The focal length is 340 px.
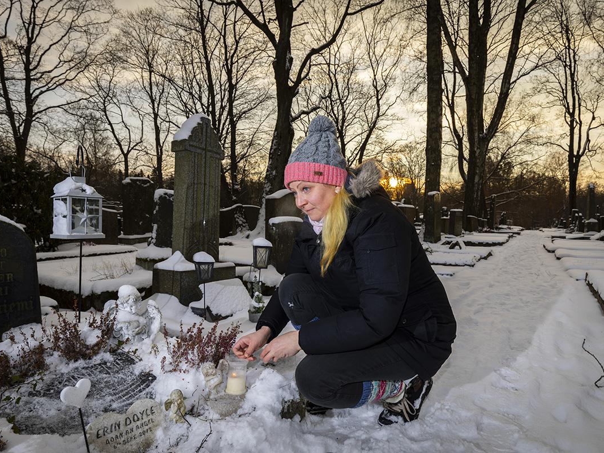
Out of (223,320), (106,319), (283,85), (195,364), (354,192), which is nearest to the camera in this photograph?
(354,192)

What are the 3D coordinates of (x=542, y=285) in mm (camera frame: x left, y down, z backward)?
(-4186, 1021, -5692)

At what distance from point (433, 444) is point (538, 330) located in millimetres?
2412

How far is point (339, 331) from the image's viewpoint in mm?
1596

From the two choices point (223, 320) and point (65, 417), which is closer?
point (65, 417)

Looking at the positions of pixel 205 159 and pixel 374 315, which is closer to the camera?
pixel 374 315

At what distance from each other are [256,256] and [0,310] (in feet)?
9.03

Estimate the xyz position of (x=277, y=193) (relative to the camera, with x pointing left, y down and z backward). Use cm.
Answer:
(59, -81, -821)

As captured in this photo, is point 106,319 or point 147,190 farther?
point 147,190

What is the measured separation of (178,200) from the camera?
5.30 m

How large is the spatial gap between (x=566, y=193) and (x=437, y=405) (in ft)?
221

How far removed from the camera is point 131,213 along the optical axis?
1164cm

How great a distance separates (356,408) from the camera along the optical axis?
2.16 meters

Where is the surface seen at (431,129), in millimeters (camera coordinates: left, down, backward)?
(-4314, -3225, -11045)

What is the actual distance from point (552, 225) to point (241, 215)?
47.4m

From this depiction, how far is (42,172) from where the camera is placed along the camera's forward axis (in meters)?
9.29

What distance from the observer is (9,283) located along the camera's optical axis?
3241 mm

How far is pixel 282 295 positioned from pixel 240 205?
14.3 metres

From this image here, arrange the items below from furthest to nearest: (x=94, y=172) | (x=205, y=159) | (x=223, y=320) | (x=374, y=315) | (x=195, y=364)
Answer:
(x=94, y=172) → (x=205, y=159) → (x=223, y=320) → (x=195, y=364) → (x=374, y=315)

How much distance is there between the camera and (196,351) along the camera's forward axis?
91.8 inches

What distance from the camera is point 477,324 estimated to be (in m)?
3.79

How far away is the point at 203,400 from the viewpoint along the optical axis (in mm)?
2039

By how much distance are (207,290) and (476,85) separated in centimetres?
1554
